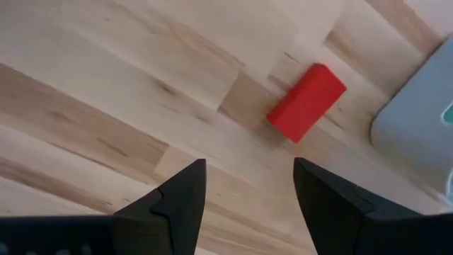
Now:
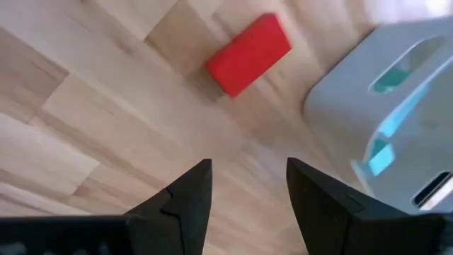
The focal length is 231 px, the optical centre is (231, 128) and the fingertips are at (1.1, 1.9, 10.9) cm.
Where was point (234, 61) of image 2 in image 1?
[292, 112]
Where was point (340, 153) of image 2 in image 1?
[421, 175]
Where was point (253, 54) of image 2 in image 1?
[309, 103]
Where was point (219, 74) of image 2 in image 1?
[280, 123]
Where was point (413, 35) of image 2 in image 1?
out of view
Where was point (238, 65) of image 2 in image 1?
[297, 115]
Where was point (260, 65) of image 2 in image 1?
[318, 109]
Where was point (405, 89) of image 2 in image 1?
out of view
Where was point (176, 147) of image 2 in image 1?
[252, 188]
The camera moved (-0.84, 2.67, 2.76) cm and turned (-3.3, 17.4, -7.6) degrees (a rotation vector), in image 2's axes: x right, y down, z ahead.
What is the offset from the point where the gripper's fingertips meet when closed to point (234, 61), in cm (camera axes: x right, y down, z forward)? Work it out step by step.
Same point in image 1: (292, 112)
Lens distortion: small
Without the rotation = (292, 112) rotated by (3.3, -17.4, 7.6) degrees = (223, 103)
Parallax in y = 103 − 61 = 42 px
Pixels from centre = 103 − 128 = -25 px
Depth = (focal length × move down − pixels from centre × move ahead) ÷ parallax = (231 × 2.67 − (-25) × 2.76) ÷ 42 = (616.77 − (-69)) ÷ 42 = 685.77 ÷ 42 = 16.3 cm
Right of the camera = (x − centre x) × depth ÷ focal length = (234 − 231) × 16.3 ÷ 231 = 0.2 cm
Down from the camera = (y − centre y) × depth ÷ focal length = (61 − 128) × 16.3 ÷ 231 = -4.7 cm
From the fingertips = (right, down, depth) − fingertips = (0.2, -4.7, 16.3) − (1.1, 1.9, 10.9) = (-0.9, -6.6, 5.4) cm
Is that point where the fingertips would close? no
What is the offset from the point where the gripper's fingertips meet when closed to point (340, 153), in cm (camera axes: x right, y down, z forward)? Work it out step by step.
Same point in image 1: (421, 175)
Lens distortion: small
Without the rotation = (421, 175) rotated by (3.3, -17.4, 7.6) degrees = (318, 171)
Parallax in x = 318 − 340 = -22 px
Pixels from centre = 318 − 231 = 87 px
Depth = (focal length × move right − pixels from centre × move ahead) ÷ parallax = (231 × (-0.84) − 87 × 2.76) ÷ (-22) = (-194.04 − 240.12) ÷ (-22) = -434.16 ÷ (-22) = 19.7 cm
Right of the camera = (x − centre x) × depth ÷ focal length = (340 − 231) × 19.7 ÷ 231 = 9.3 cm
Down from the camera = (y − centre y) × depth ÷ focal length = (153 − 128) × 19.7 ÷ 231 = 2.1 cm
From the fingertips = (right, down, depth) − fingertips = (9.3, 2.1, 19.7) − (1.1, 1.9, 10.9) = (8.2, 0.2, 8.8) cm
Is that point where the fingertips would close? no
